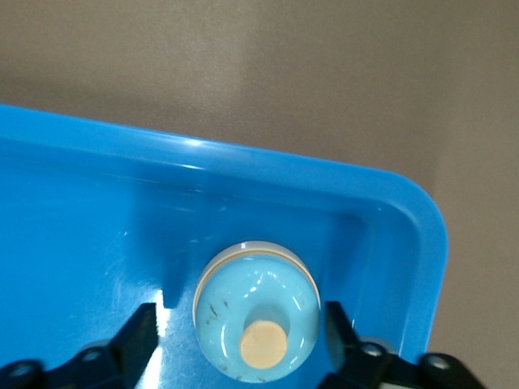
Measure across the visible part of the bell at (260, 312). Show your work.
Physical size ≈ 5.8 cm
Edges: (193, 312), (319, 312)
Size in the image = 319 - 193 = 126 px
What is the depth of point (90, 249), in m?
0.16
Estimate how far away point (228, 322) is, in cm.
13.3
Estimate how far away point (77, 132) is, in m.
0.13
